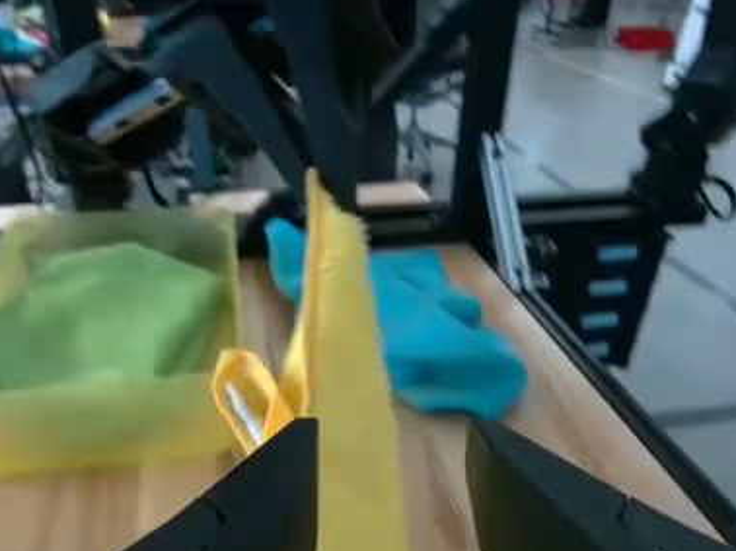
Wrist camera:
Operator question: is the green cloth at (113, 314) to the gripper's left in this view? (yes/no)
yes

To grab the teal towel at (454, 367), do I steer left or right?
right

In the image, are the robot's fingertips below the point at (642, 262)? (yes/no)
yes

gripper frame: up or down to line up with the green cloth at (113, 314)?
down

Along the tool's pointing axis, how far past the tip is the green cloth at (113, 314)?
34.6 cm

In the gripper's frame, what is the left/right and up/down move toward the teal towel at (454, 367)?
6.3 cm right; 10.7 cm down

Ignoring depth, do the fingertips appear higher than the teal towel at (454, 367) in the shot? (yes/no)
no

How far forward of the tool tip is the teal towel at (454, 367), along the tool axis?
29.9 cm

